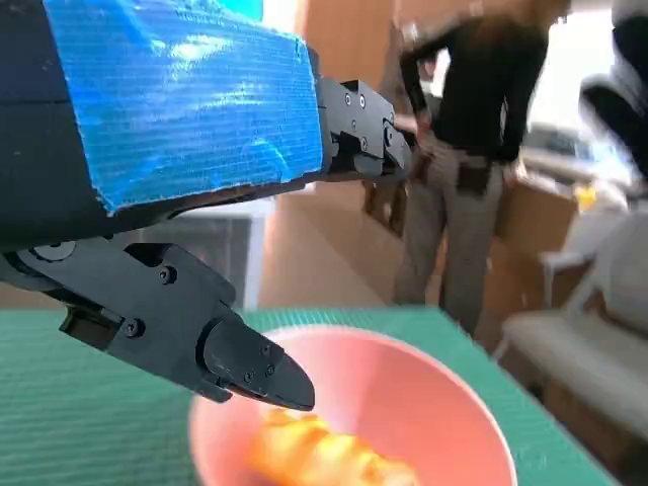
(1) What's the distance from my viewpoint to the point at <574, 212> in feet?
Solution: about 4.1ft
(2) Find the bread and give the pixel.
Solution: <324, 457>
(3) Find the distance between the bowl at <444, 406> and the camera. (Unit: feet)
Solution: about 1.0ft
